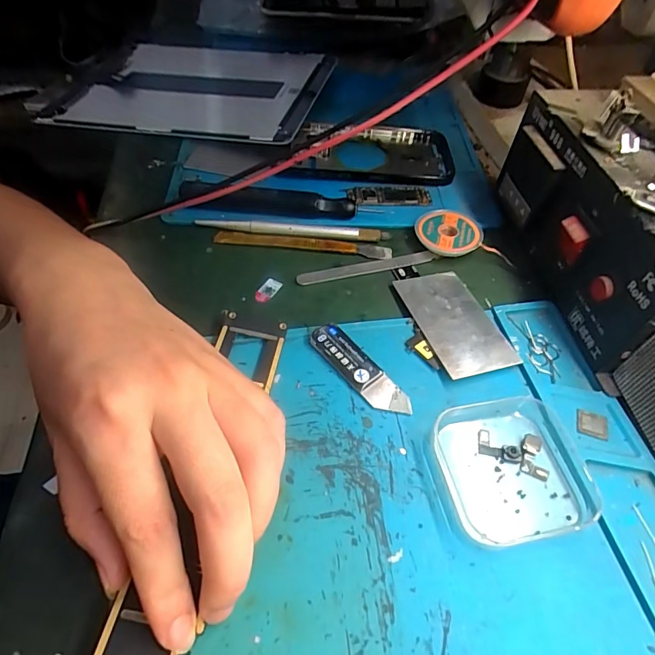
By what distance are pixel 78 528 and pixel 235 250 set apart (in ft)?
0.617

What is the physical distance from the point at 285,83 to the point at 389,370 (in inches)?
11.56

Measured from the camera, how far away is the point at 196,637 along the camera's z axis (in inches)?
6.48

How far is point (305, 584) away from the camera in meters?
0.179

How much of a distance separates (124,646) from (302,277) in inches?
7.89

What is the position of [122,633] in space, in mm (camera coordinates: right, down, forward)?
(-75, 112, 162)

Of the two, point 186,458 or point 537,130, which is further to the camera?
point 537,130

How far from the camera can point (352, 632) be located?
0.556 feet

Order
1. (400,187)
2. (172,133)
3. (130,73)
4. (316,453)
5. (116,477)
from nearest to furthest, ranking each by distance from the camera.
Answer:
(116,477) → (316,453) → (400,187) → (172,133) → (130,73)

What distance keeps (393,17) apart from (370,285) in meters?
0.309

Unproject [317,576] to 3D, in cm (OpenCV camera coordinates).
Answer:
(-0.4, 10.2, 18.1)

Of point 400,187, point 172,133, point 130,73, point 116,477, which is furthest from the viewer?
point 130,73

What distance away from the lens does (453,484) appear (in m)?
0.205

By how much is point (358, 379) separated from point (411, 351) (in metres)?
0.038

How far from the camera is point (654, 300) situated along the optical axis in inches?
7.89

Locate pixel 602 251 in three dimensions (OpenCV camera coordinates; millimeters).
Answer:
(142, -39, 228)

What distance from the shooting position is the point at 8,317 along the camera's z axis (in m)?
1.110

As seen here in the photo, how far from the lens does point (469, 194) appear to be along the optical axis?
1.118ft

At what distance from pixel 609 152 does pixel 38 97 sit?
1.035m

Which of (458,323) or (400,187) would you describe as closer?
(458,323)

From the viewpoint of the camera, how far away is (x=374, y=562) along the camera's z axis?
185mm

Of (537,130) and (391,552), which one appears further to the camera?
(537,130)

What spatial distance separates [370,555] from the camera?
186mm
